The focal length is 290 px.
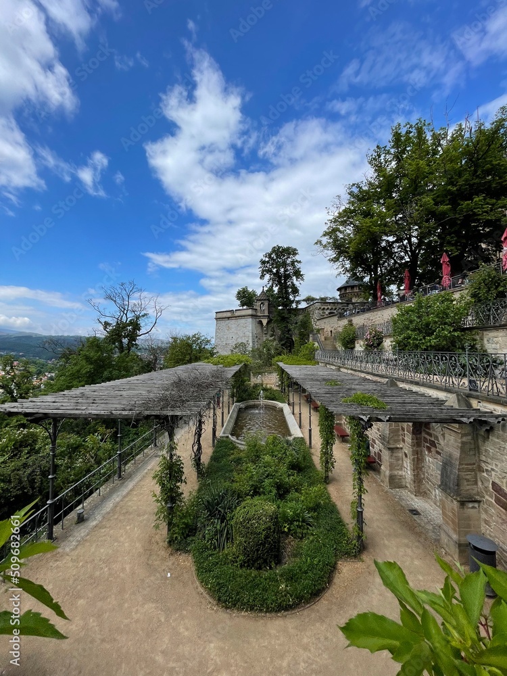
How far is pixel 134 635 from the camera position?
4.21 m

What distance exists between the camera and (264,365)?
3244 centimetres

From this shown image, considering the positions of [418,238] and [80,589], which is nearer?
[80,589]

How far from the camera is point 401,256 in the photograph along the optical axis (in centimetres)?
2334

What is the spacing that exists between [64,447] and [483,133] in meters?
27.0

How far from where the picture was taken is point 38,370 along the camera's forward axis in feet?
72.4

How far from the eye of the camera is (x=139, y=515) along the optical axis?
23.1 ft

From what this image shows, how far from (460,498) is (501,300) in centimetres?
790

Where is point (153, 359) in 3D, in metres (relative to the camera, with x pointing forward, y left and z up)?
(30.33, 10.54, -2.25)

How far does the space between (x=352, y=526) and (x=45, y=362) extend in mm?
35535

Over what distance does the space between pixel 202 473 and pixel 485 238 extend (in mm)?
21884

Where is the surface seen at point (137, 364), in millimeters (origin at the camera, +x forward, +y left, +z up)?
(25141, 10159, -2340)

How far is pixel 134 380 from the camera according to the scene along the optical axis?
449 inches

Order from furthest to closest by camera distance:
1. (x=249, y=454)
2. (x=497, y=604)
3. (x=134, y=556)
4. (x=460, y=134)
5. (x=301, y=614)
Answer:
(x=460, y=134) → (x=249, y=454) → (x=134, y=556) → (x=301, y=614) → (x=497, y=604)

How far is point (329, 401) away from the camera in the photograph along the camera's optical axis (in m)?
6.73

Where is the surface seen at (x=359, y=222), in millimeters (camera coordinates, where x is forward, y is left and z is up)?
(20141, -7474, 8138)

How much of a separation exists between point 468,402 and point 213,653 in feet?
20.7

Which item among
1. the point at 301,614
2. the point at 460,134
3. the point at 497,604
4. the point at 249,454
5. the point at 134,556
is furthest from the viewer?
the point at 460,134

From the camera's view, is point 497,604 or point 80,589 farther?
point 80,589

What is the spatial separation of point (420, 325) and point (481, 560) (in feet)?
24.9

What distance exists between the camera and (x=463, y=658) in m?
0.94

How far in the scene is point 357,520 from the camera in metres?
5.74

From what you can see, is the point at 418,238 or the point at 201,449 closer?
the point at 201,449
